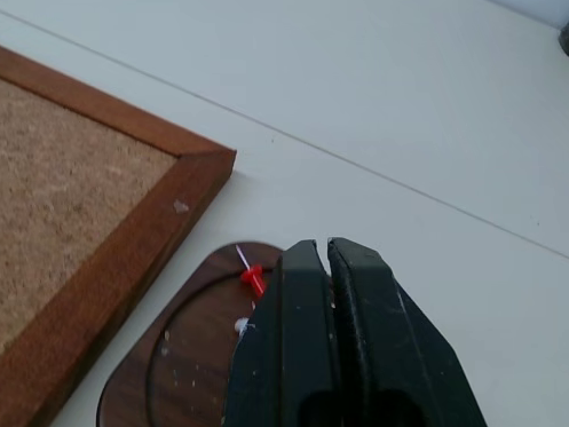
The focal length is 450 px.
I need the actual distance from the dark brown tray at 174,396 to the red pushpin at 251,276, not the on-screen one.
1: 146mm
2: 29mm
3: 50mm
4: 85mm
3
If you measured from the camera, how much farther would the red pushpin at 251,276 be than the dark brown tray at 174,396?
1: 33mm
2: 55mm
1
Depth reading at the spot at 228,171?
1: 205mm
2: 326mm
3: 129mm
1
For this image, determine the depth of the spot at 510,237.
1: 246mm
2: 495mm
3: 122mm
1
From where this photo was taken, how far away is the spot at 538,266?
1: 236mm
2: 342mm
1
